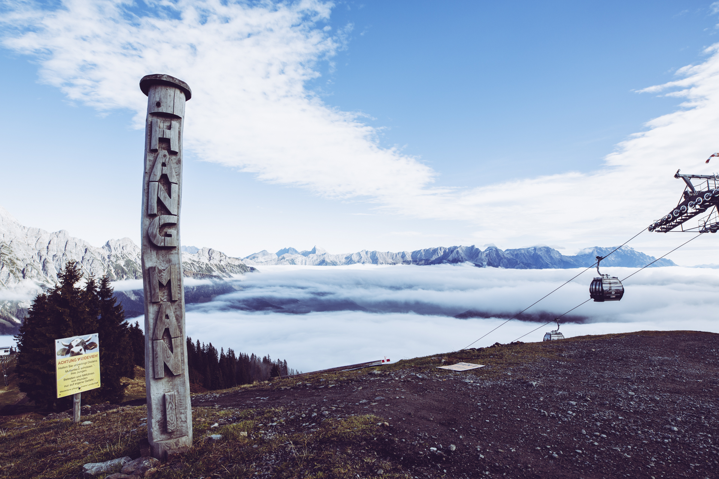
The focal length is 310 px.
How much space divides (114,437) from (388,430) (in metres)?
9.12

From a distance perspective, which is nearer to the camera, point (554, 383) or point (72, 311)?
point (554, 383)

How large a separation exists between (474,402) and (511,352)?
1421 cm

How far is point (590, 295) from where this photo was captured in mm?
28234

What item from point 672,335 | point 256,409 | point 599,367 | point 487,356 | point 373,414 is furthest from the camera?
point 672,335

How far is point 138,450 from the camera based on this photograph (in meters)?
8.84

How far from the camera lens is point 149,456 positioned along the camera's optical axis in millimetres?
8328

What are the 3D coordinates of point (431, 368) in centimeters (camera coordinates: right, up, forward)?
(449, -806, 1909)

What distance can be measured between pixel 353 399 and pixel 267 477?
6.11 m

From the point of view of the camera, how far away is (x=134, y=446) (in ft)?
29.7

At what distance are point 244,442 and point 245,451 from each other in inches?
26.0

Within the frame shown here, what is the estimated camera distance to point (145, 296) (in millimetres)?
7984

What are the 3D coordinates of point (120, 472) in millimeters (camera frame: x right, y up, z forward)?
(-5925, -5776, 7605)

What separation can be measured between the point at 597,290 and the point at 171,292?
3242 centimetres

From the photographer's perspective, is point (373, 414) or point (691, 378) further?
point (691, 378)

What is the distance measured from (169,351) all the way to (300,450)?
14.7ft

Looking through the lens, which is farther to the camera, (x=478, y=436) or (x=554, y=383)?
(x=554, y=383)

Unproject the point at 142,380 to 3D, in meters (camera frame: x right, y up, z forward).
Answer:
(-37.95, -24.59, 53.59)

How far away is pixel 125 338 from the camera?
3944cm

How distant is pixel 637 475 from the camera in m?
7.16

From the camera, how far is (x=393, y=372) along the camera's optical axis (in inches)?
726

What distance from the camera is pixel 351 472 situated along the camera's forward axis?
275 inches

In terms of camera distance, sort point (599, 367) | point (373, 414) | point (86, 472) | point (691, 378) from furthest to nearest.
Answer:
point (599, 367)
point (691, 378)
point (373, 414)
point (86, 472)
